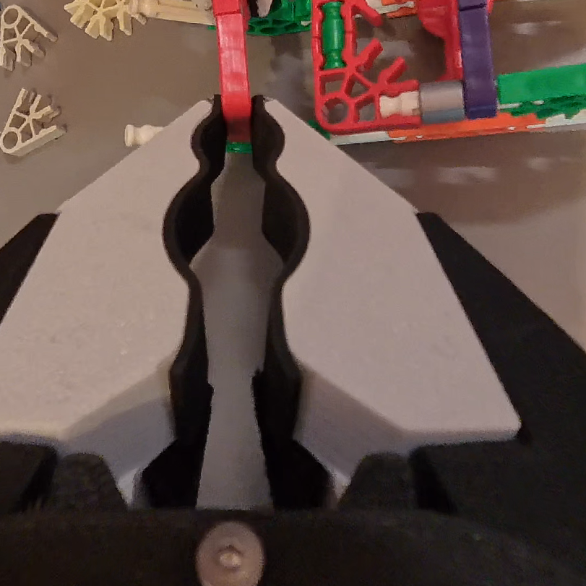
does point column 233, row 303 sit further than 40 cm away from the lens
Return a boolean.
False
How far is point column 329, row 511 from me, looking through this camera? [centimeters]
6.0 cm.
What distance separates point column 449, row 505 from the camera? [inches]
2.6 in.
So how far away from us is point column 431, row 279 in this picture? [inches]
3.4 in.
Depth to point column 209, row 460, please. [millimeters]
180 mm.
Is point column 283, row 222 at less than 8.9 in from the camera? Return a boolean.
True
